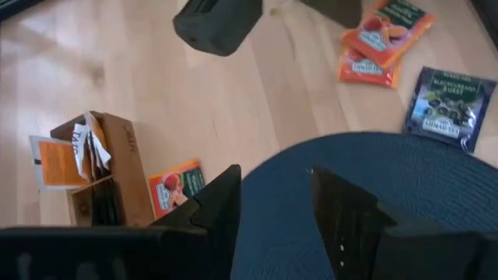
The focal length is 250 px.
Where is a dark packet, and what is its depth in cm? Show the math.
Location: (452, 96)
Edge pixels: (438, 140), (459, 74)
Size in the image = √((459 - 438)² + (140 - 74)²) = 69 px
True size ≈ 7.3 cm
Depth = focal length × true size / size in the image = 250 × 7.3 / 69 = 26.4 cm
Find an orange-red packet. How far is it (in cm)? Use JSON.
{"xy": [360, 70], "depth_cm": 28.4}
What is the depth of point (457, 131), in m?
0.248
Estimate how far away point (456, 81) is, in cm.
25.7
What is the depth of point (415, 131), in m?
0.258
